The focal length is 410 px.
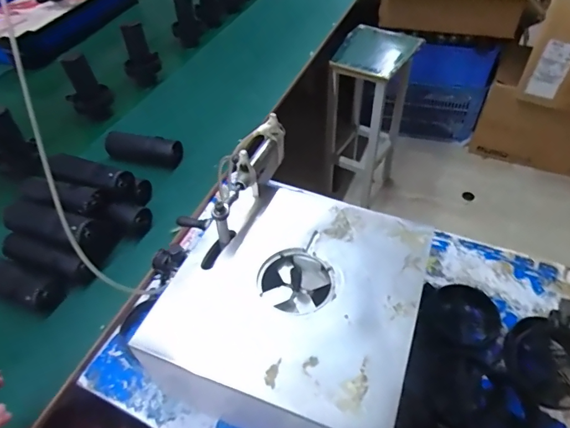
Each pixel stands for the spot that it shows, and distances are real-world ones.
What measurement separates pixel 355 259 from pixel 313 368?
0.156m

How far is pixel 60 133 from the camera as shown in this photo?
3.748 ft

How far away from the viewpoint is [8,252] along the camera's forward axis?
70.5 cm

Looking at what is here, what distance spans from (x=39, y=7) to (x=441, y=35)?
1.621 m

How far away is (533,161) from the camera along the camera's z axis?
1951mm

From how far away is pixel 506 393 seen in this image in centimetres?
54.4

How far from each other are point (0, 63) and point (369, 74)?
1184 millimetres

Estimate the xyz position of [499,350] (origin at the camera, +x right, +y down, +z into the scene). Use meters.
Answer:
(0.312, 0.198, 0.604)

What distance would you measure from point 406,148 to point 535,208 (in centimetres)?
63.5

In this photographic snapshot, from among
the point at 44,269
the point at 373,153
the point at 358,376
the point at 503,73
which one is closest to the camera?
the point at 358,376

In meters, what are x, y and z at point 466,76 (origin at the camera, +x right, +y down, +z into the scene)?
(0.818, -0.617, 1.871)

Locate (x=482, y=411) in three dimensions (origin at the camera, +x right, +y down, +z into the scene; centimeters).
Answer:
(25.7, 25.6, 54.0)

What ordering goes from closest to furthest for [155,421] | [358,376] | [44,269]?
[358,376] < [155,421] < [44,269]

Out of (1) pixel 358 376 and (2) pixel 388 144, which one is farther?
(2) pixel 388 144

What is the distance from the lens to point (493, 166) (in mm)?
1966

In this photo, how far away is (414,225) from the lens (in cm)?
58.5

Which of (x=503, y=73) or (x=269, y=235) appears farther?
(x=503, y=73)

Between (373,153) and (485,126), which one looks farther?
(485,126)

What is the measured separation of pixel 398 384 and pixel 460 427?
0.176 meters

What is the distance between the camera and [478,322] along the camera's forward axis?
0.645 metres

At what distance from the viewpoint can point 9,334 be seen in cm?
65.4

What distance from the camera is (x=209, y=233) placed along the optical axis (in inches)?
22.77

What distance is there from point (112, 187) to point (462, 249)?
640 millimetres
